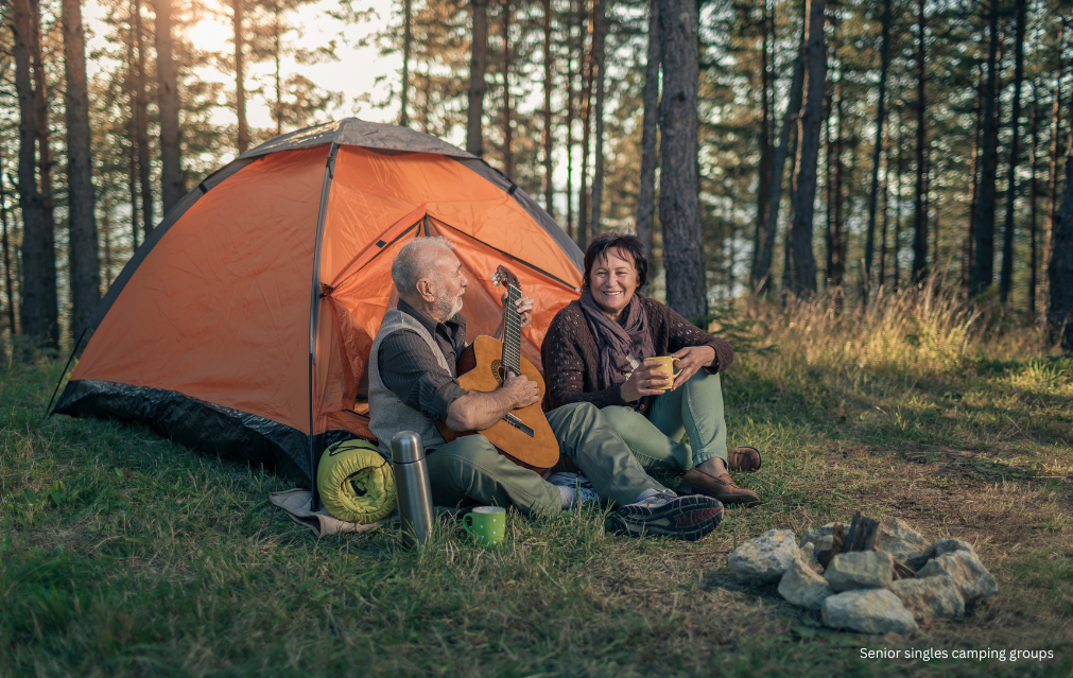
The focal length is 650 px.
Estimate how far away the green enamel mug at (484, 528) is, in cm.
239.6
